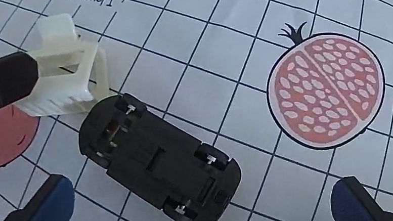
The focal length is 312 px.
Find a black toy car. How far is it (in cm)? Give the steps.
Location: (159, 164)
Edges: (136, 195), (178, 128)
Span in pixels = √((178 - 136)² + (195 - 128)²) = 79 px
Real span ≈ 3.4 cm
Depth = focal length × real span / span in pixels = 312 × 3.4 / 79 = 13.4 cm
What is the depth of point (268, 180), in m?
0.142
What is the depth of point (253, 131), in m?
0.153
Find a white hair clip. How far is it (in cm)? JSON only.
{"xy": [65, 74], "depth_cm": 14.4}
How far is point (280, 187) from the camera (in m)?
0.140
